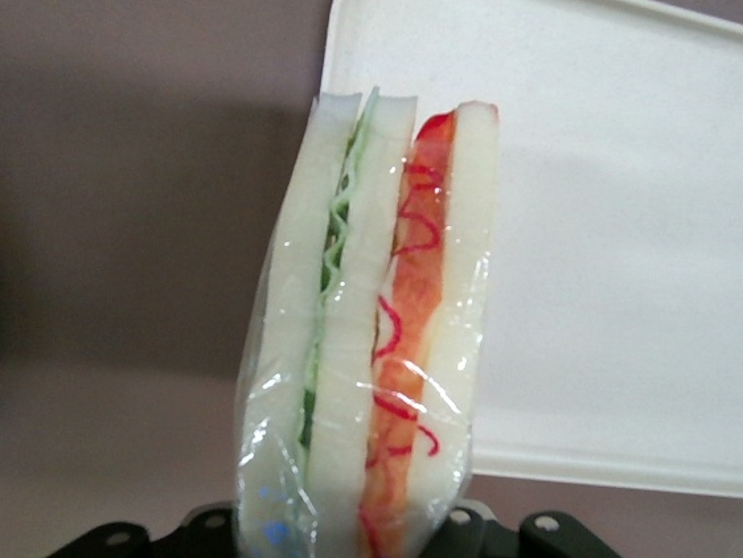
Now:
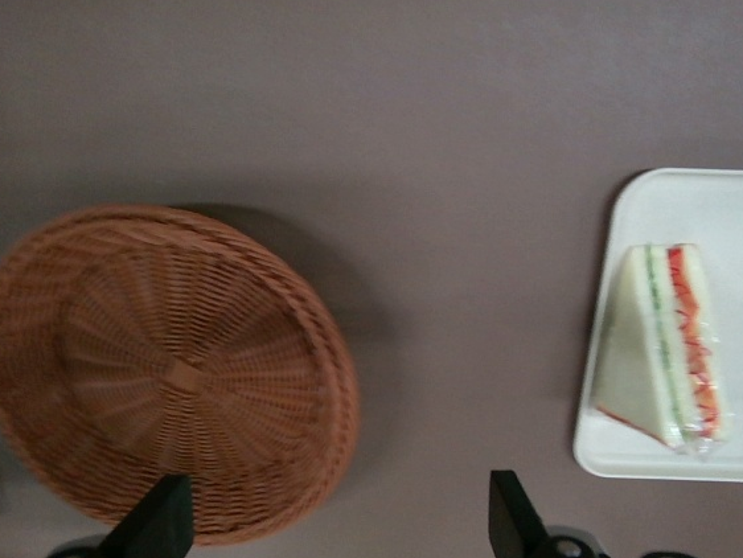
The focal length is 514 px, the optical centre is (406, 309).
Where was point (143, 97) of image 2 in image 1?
out of view
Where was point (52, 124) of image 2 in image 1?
out of view
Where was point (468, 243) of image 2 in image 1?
[85, 49]
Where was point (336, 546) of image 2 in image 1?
out of view
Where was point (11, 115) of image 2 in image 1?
out of view
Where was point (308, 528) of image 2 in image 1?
out of view
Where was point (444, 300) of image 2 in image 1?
[55, 153]
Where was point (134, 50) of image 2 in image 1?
out of view
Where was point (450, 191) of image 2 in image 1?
out of view
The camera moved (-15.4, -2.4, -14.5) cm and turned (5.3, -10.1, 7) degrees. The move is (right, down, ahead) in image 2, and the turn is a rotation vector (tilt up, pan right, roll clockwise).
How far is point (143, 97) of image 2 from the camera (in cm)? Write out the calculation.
Match in image 1: out of view, so can't triangulate
Estimated depth ~ 36.0 cm
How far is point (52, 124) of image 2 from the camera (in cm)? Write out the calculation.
Match in image 1: out of view, so can't triangulate
Estimated depth ~ 36.8 cm
